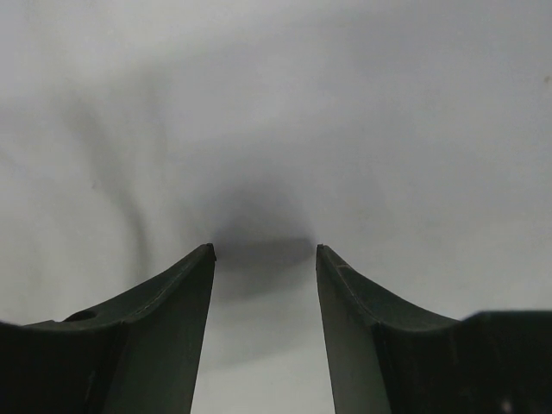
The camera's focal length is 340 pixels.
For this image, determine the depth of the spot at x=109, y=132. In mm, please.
135
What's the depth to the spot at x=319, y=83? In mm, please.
135
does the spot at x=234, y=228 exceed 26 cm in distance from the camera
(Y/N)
N
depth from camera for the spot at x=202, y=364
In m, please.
0.175
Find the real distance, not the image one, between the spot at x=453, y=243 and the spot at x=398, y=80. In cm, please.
8.2
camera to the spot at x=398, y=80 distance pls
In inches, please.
5.4
